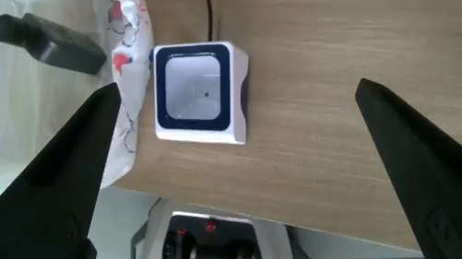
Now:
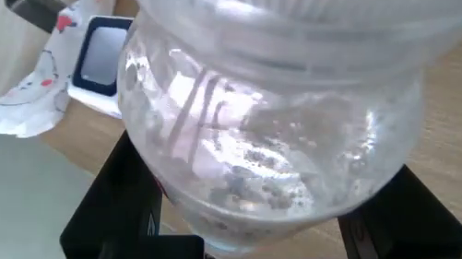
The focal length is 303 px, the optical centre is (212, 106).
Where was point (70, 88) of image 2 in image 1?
[160, 130]
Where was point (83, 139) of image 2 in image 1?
[176, 173]
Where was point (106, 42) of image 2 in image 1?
[184, 74]
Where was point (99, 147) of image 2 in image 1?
[200, 176]
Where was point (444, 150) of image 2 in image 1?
out of view
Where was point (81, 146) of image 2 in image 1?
[177, 180]
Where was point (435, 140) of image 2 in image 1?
out of view
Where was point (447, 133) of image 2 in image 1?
out of view
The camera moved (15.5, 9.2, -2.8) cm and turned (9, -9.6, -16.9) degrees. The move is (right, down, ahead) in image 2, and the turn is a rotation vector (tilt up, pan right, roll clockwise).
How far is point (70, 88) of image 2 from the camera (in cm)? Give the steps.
Same point in image 1: (160, 130)
Lens distortion: small
Without the rotation = (160, 130) rotated by (-9, 9.6, 16.9) degrees = (198, 169)
Shift in x = 198 - 70 = 128 px
Pixels from centre = 198 - 212 = -14 px
Depth = (focal length * move right - pixels from centre * move ahead) / shift = (303 * 15.5 - (-14) * (-2.8)) / 128 = (4696.5 - 39.2) / 128 = 4657.3 / 128 = 36.4 cm
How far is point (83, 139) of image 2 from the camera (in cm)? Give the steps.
Same point in image 1: (176, 173)
Lens distortion: small
Without the rotation = (176, 173) rotated by (-9, 9.6, 16.9) degrees = (200, 217)
Shift in x = 200 - 83 = 117 px
Pixels from centre = 200 - 212 = -12 px
Depth = (focal length * move right - pixels from centre * move ahead) / shift = (303 * 15.5 - (-12) * (-2.8)) / 117 = (4696.5 - 33.6) / 117 = 4662.9 / 117 = 39.9 cm
